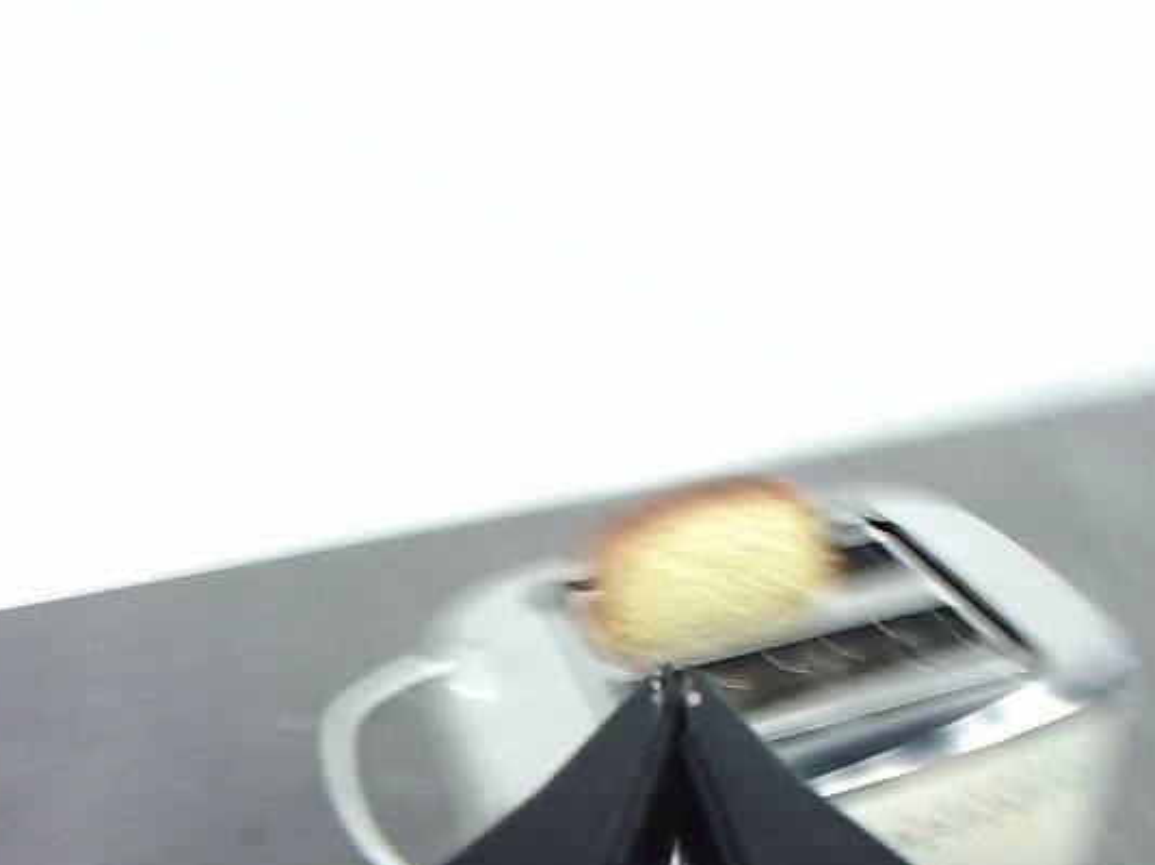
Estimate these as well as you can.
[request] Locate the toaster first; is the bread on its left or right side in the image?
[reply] left
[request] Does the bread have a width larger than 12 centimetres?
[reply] No
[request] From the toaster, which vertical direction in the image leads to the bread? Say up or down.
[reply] up
